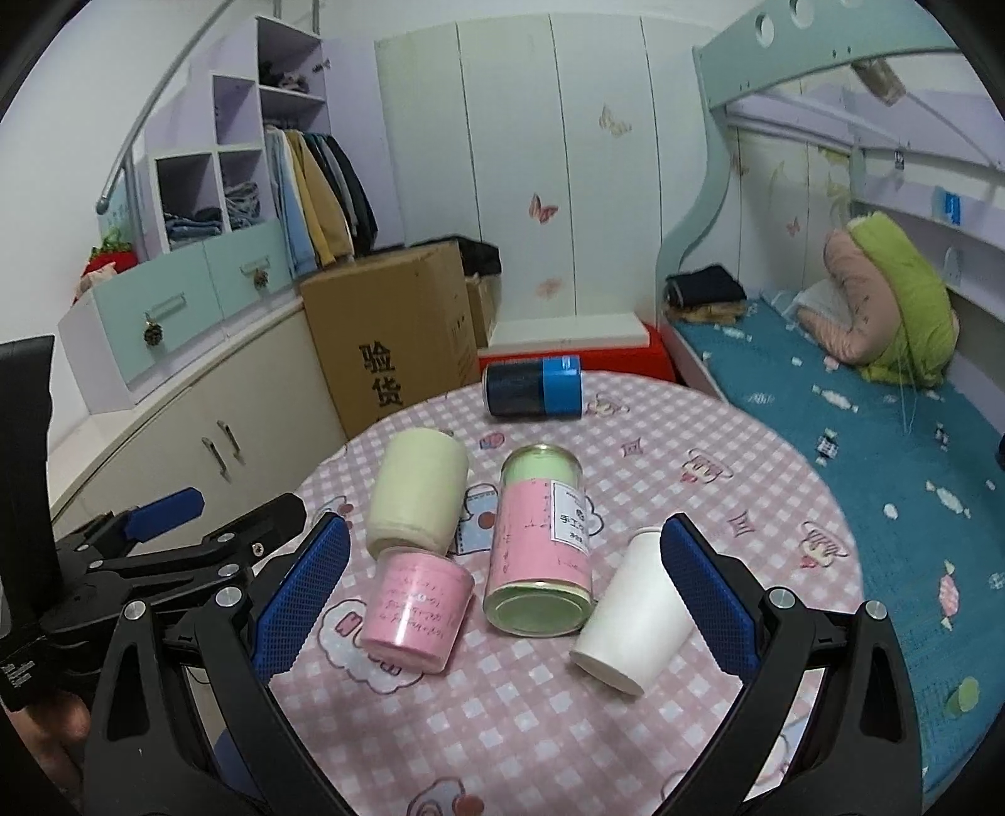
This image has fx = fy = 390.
When the desk at column 723, row 452 and the green tin at column 544, row 547 are compared by distance to the camera, the closer is the green tin.
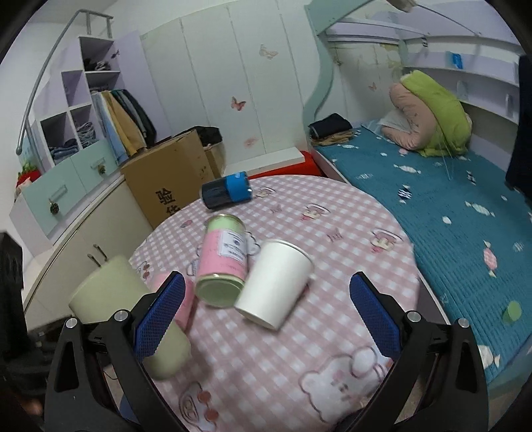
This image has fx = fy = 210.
When the pink-and-green can at column 223, row 263 and the pink checked table at column 332, row 233 are compared by distance to the camera, the closer is the pink-and-green can.
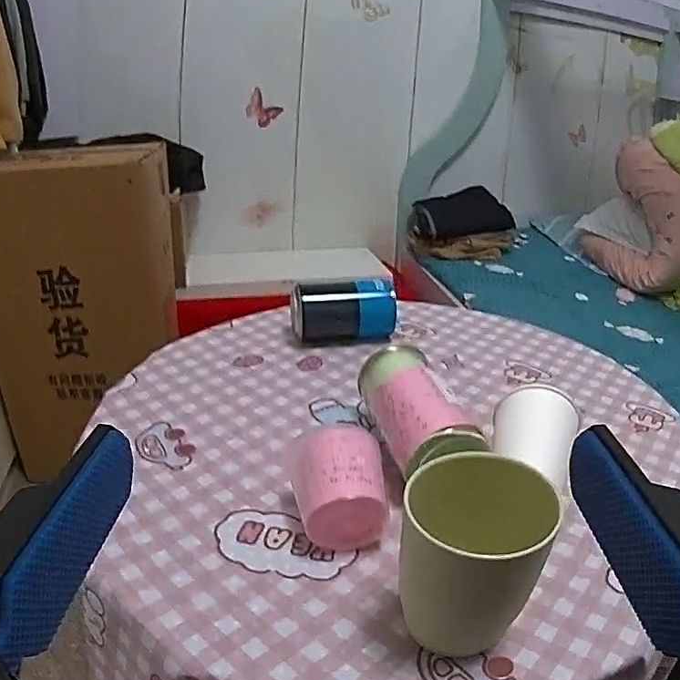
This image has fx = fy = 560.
When the round table at column 259, row 652 and the cardboard box at column 73, row 287 are compared by distance to the camera, the closer is the round table.
